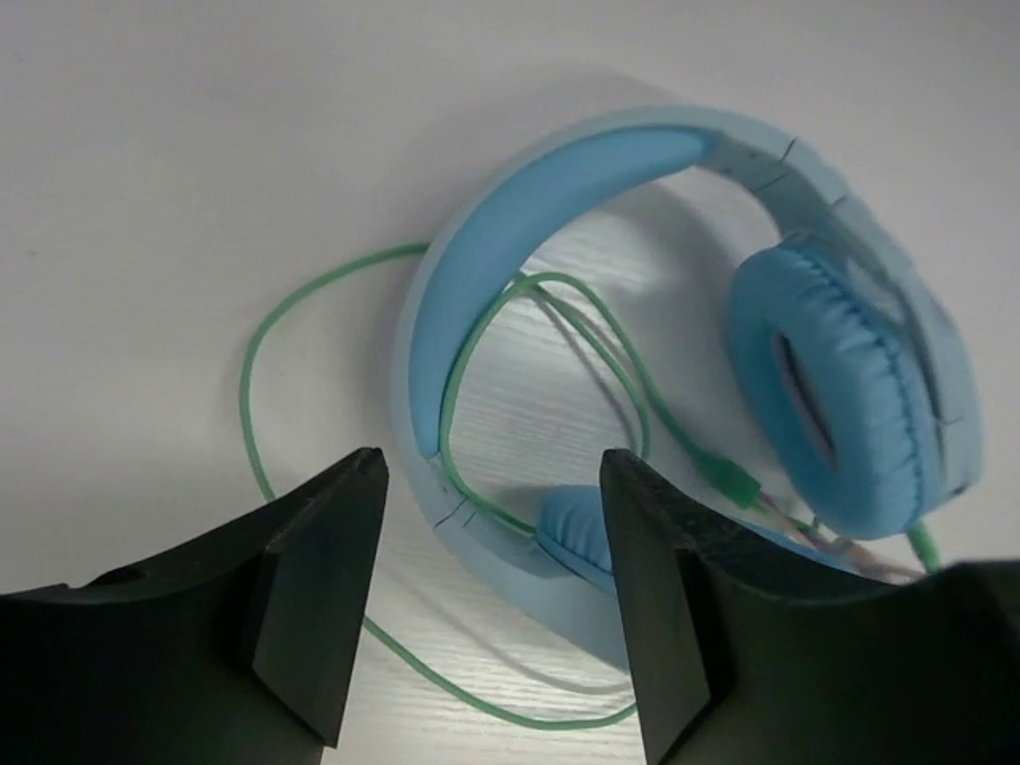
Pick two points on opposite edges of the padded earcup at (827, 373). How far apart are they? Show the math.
Physical size ≈ 10.7 cm
Edge pixels: (758, 253), (912, 521)
Size in pixels = √((912 - 758)² + (521 - 253)²) = 309 px
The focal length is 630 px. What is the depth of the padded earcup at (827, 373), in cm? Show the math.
Depth = focal length × physical size / size in pixels = 630 × 10.7 / 309 = 21.8 cm
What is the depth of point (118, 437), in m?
0.223
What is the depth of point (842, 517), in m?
0.226
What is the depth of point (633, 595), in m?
0.110
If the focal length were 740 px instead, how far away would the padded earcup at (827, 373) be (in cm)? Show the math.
Depth = focal length × physical size / size in pixels = 740 × 10.7 / 309 = 25.6 cm
